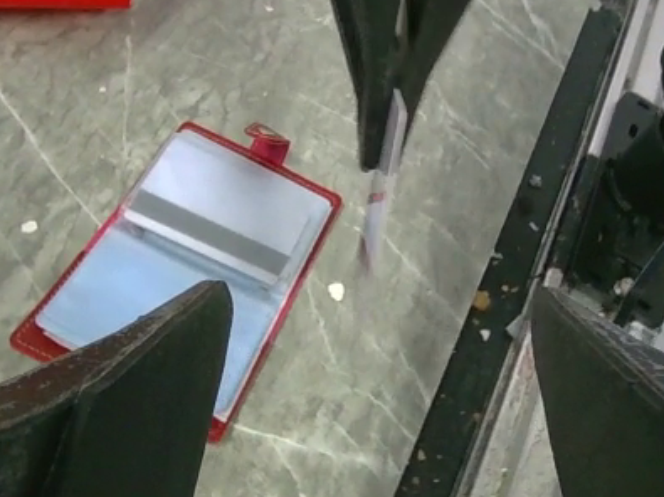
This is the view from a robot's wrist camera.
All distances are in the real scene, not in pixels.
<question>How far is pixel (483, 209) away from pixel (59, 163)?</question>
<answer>approx. 25.0 centimetres</answer>
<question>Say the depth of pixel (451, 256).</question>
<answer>approx. 39.5 centimetres</answer>
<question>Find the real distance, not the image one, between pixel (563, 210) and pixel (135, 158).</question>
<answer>approx. 28.0 centimetres</answer>
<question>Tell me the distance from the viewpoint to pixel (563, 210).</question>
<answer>approx. 44.5 centimetres</answer>
